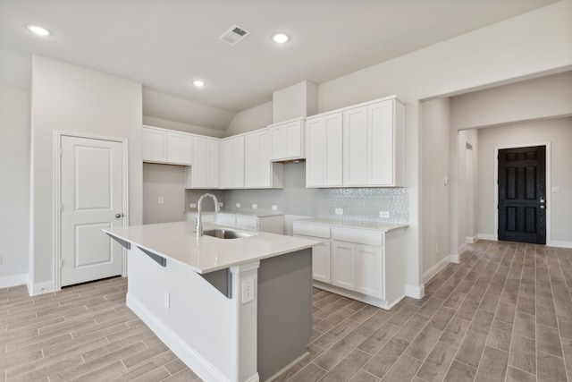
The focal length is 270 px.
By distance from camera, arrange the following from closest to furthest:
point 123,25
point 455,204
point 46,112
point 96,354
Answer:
point 96,354, point 123,25, point 46,112, point 455,204

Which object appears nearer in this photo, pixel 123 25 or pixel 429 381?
pixel 429 381

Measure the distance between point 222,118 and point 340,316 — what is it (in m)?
4.51

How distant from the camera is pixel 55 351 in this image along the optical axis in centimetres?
220

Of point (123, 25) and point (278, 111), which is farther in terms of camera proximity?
point (278, 111)

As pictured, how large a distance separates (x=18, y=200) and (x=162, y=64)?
9.17 ft

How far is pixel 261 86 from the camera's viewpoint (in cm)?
428

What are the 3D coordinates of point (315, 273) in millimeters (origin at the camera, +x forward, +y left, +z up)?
(3492, -391, -1074)

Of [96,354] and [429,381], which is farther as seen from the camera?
[96,354]

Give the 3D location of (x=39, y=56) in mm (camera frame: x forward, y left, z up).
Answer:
(3309, 3047, 1659)

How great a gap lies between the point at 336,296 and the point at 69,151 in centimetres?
395

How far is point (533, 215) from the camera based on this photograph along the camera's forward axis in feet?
19.8

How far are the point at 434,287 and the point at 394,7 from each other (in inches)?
130

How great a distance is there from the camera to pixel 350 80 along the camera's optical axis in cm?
379

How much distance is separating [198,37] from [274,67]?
1.07 m

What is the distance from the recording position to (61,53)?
3.24 meters

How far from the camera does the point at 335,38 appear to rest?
2.91 metres

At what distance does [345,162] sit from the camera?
11.3 ft

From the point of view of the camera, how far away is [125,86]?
3.97 metres

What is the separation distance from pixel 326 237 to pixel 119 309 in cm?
247

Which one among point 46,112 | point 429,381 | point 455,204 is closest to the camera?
point 429,381

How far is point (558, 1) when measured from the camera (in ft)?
7.66

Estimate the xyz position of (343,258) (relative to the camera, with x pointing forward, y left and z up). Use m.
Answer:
(3.20, -0.69, -0.80)
